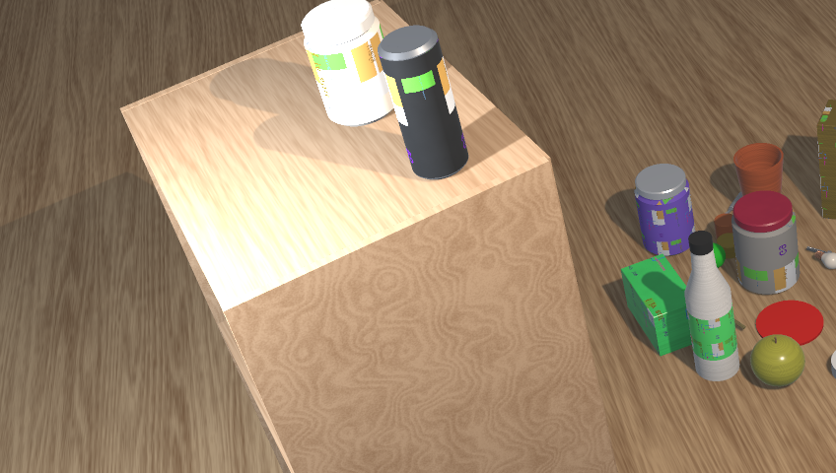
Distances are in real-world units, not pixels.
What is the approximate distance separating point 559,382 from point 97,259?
4.268 ft

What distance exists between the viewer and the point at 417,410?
1.232 m

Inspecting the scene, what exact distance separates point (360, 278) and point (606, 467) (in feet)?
1.370

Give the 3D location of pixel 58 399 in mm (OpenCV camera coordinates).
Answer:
(-577, 262, 2075)

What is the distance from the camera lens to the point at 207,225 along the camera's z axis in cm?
119.6

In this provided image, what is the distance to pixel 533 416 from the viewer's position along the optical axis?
1.300m

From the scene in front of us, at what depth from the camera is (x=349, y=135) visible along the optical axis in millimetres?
1259

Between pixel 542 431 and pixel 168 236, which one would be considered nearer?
pixel 542 431

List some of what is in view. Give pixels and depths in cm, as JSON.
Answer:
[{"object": "can", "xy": [423, 101], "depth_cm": 110.9}]

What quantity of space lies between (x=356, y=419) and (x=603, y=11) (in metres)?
1.617

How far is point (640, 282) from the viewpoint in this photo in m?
1.849

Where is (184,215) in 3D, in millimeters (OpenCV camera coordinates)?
(-220, -20, 1218)

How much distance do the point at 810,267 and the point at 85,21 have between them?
6.556 ft

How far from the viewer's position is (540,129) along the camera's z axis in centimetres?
235.1

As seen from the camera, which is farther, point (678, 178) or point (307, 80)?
point (678, 178)

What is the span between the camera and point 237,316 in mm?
1095

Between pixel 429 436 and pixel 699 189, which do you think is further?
pixel 699 189

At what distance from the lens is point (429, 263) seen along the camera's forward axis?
1.149 m
